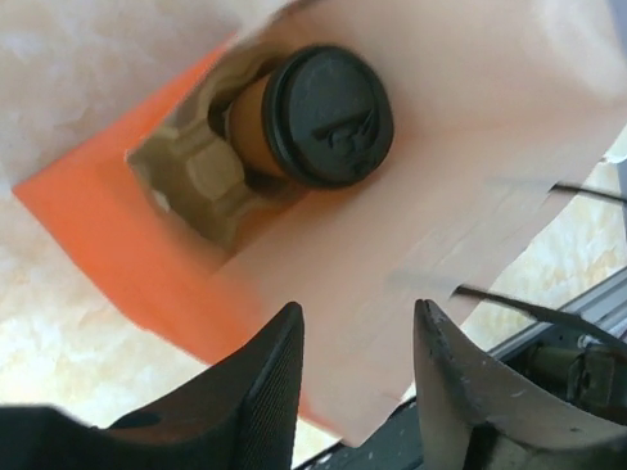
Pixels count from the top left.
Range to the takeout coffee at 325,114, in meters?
0.330 meters
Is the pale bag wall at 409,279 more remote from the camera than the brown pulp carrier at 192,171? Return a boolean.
false
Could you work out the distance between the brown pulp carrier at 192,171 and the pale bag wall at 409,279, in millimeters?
194 millimeters
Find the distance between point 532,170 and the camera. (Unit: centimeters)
25.1 centimeters
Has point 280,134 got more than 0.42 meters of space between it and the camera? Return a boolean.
false
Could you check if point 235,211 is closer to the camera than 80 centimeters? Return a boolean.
true
